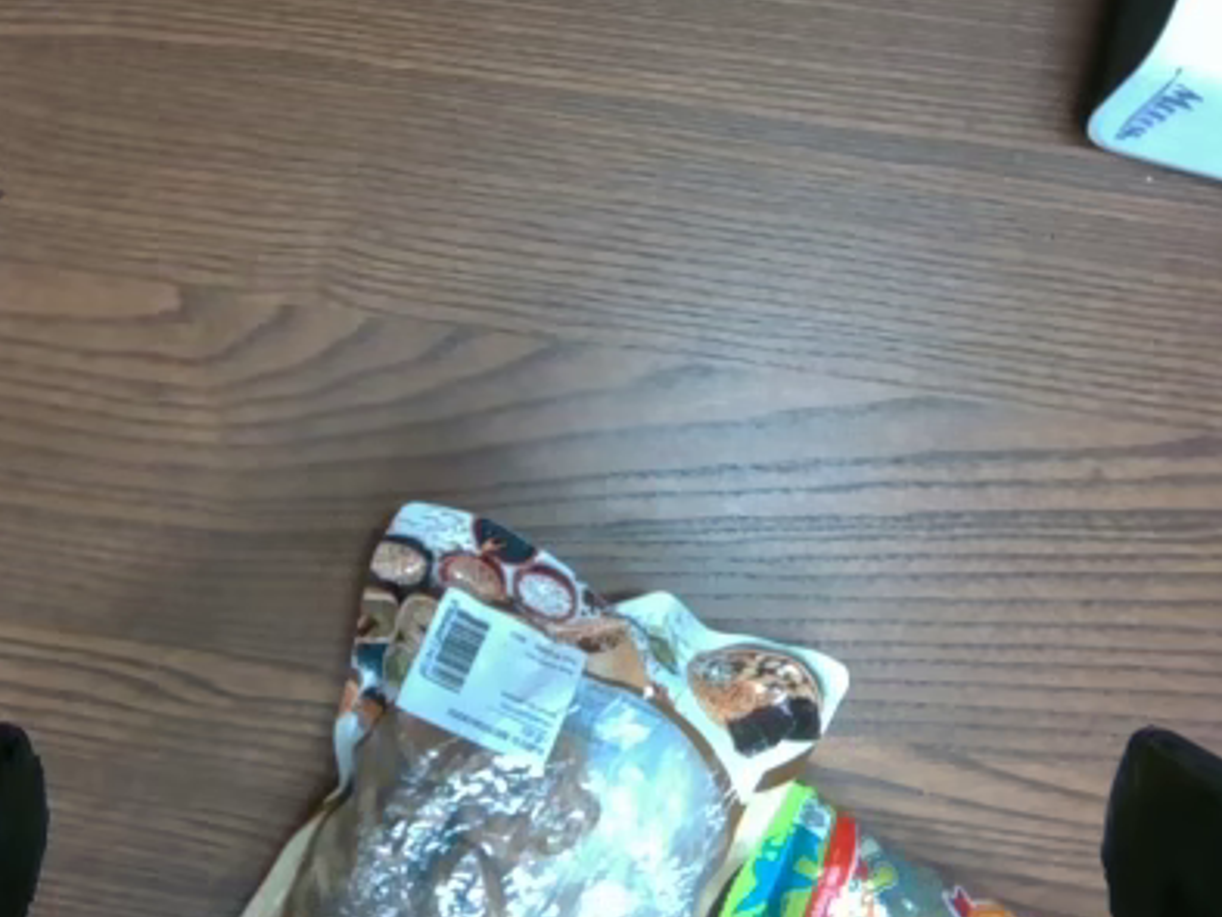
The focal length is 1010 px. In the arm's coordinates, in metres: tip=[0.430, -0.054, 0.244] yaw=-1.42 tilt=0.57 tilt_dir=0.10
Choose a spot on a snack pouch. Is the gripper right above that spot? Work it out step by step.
Snack pouch: at (579, 735)
Where the gripper would land: (537, 615)
Gap right in the image ≈ 0.013 m
Gap up in the image ≈ -0.035 m
Image right, in the arm's axes = (cos(yaw), sin(yaw)) = (cos(-1.42), sin(-1.42)) = (0.150, -0.989)
Image up, in the arm's axes = (-sin(yaw), cos(yaw)) = (0.989, 0.150)
Move = gap right × image right + gap up × image up = 0.013 × (0.150, -0.989) + (-0.035) × (0.989, 0.150) = (-0.033, -0.018) m
Target = tip + move = (0.430, -0.054) + (-0.033, -0.018) = (0.397, -0.072) m
Distance to move = √((-0.033)² + (-0.018)²) = 0.038 m
Lined up (within 0.02 m)? 0.038 ≥ 0.02, so no
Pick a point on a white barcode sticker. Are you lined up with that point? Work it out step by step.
White barcode sticker: at (489, 685)
Where the gripper would land: (537, 615)
Gap right in the image ≈ -0.014 m
Gap up in the image ≈ -0.021 m
Image right, in the arm's axes = (cos(yaw), sin(yaw)) = (cos(-1.42), sin(-1.42)) = (0.150, -0.989)
Image up, in the arm's axes = (-sin(yaw), cos(yaw)) = (0.989, 0.150)
Move = gap right × image right + gap up × image up = -0.014 × (0.150, -0.989) + (-0.021) × (0.989, 0.150) = (-0.023, 0.011) m
Target = tip + move = (0.430, -0.054) + (-0.023, 0.011) = (0.407, -0.043) m
Distance to move = √((-0.023)² + 0.011²) = 0.025 m
Lined up (within 0.02 m)? 0.025 ≥ 0.02, so no
